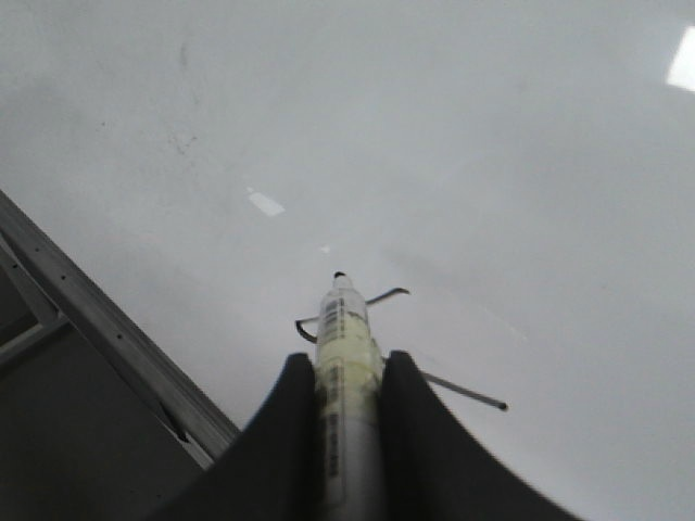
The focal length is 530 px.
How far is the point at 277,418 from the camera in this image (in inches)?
3.37

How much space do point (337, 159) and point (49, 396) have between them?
1.25 meters

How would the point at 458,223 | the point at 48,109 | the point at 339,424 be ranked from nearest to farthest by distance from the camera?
the point at 339,424 < the point at 458,223 < the point at 48,109

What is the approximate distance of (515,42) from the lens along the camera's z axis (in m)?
0.23

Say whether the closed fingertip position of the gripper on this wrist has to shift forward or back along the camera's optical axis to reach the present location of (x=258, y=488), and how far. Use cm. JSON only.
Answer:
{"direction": "back", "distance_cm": 5.0}

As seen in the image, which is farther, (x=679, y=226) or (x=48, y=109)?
(x=48, y=109)

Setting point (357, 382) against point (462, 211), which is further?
point (462, 211)

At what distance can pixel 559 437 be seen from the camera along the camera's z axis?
8.22 inches

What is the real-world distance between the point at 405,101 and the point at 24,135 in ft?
0.93

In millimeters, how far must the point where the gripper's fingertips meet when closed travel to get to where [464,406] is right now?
123

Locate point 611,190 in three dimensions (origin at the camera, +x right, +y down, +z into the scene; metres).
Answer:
(0.102, -0.023, 0.210)

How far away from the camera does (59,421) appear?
1.20 m

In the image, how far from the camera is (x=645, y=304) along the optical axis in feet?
0.66

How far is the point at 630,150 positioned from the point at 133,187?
266mm

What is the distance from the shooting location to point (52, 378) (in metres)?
1.26

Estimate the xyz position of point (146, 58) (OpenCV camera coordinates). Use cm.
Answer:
(-12.7, -11.8, 33.0)

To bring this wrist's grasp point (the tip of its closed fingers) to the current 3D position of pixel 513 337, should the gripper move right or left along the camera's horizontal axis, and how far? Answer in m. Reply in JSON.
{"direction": "right", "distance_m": 0.066}

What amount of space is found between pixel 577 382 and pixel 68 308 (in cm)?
29.2

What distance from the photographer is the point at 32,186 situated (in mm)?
366

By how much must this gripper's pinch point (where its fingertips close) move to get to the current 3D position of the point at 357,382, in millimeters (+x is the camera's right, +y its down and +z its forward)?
(0, -6, -16)

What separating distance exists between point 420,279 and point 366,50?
11.7 cm

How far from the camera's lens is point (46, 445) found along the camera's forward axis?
3.827 feet

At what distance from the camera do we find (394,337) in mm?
241

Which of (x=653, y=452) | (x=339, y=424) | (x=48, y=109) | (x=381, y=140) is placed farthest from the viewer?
(x=48, y=109)

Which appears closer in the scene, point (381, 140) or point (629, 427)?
point (629, 427)

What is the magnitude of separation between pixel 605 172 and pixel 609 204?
0.043 feet

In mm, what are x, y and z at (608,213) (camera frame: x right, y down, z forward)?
(100, -14, 209)
